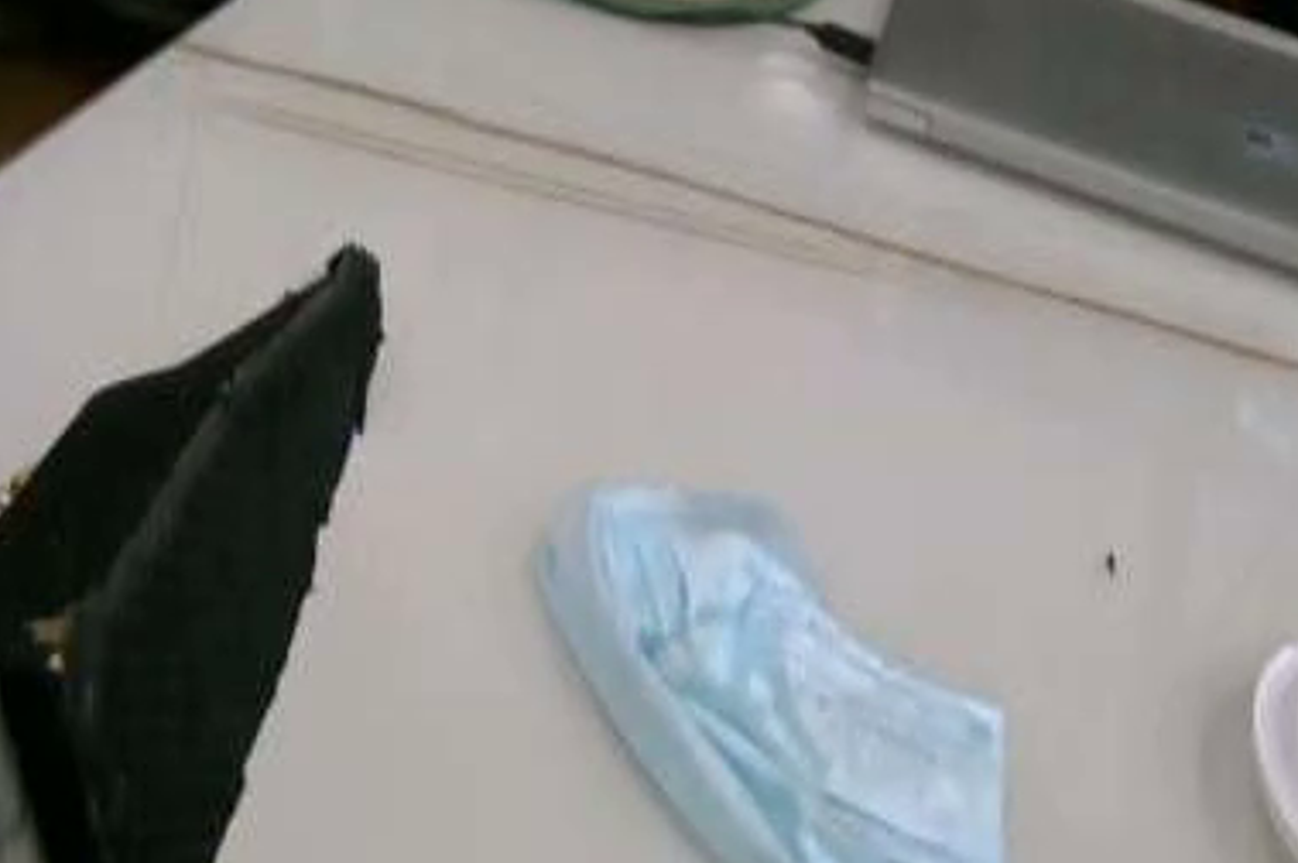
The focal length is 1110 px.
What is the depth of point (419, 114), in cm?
51.1
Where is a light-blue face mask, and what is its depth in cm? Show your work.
Pixel: (837, 782)
Edges: (703, 841), (882, 661)
Apparent size = √((882 - 703)² + (841 - 661)²) = 254 px
Physical size ≈ 7.4 cm
Distance = focal length × physical size / apparent size = 1110 × 7.4 / 254 = 32.3 cm
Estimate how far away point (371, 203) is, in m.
0.463
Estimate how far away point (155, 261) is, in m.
0.415
